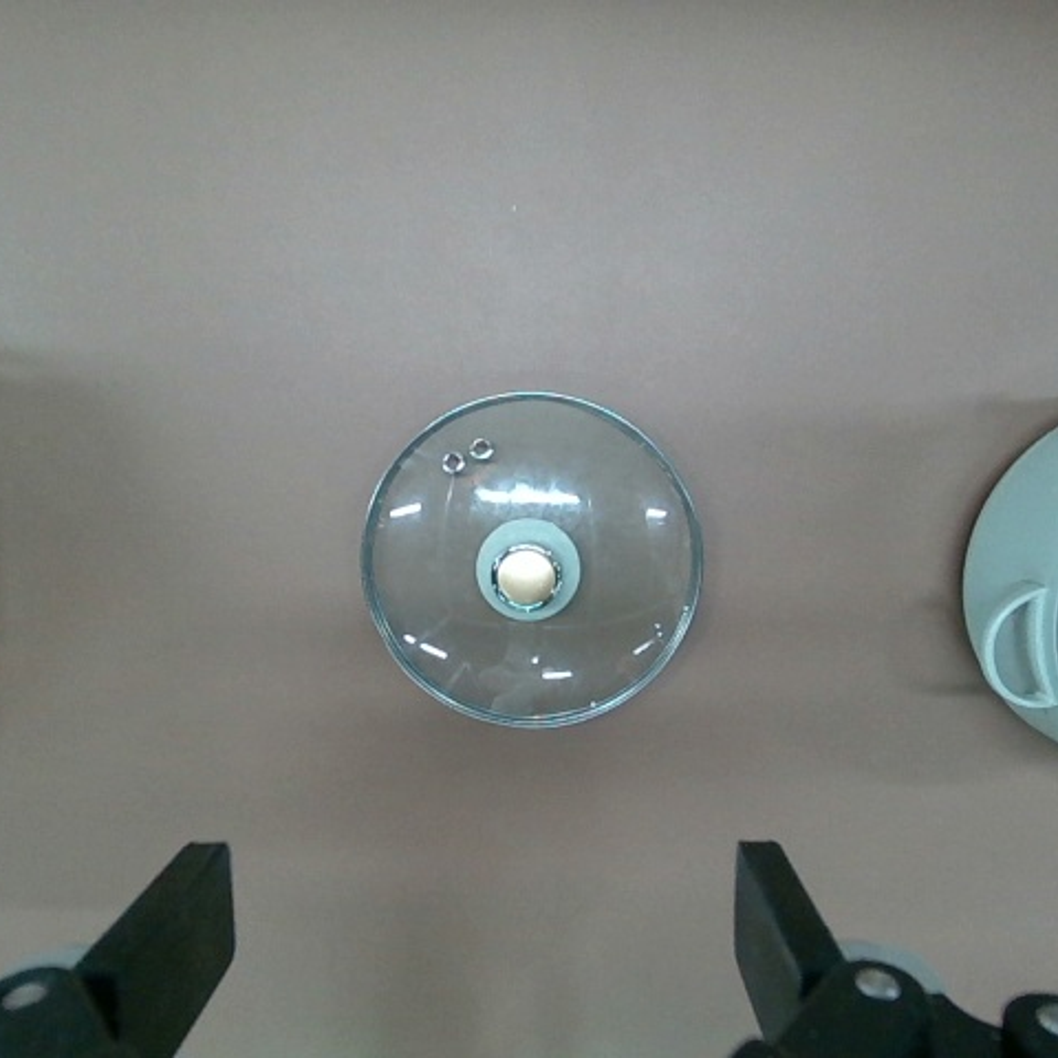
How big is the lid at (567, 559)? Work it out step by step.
Real size ≈ 23.9 cm
Edges: (362, 559), (699, 559)
Size in pixels = 699 − 362 = 337 px
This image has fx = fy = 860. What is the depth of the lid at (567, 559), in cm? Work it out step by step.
Distance = focal length × real size / size in pixels = 860 × 23.9 / 337 = 61.0 cm
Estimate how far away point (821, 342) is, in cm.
58.3
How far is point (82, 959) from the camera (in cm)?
11.5
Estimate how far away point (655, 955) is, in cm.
64.8
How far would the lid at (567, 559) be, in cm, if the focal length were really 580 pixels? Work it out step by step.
Distance = focal length × real size / size in pixels = 580 × 23.9 / 337 = 41.1 cm
